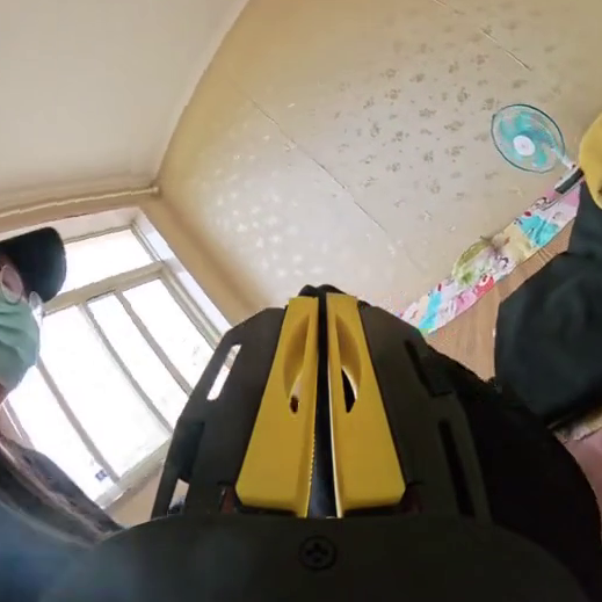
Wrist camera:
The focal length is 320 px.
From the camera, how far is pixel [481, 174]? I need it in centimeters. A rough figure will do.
158 centimeters
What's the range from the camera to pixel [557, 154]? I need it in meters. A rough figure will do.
1.16 meters
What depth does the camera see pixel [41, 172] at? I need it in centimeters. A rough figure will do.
198 centimeters
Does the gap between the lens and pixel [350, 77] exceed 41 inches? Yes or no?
yes
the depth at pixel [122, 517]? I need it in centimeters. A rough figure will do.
143 centimeters
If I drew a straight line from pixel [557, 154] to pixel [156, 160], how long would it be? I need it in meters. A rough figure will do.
3.16 meters
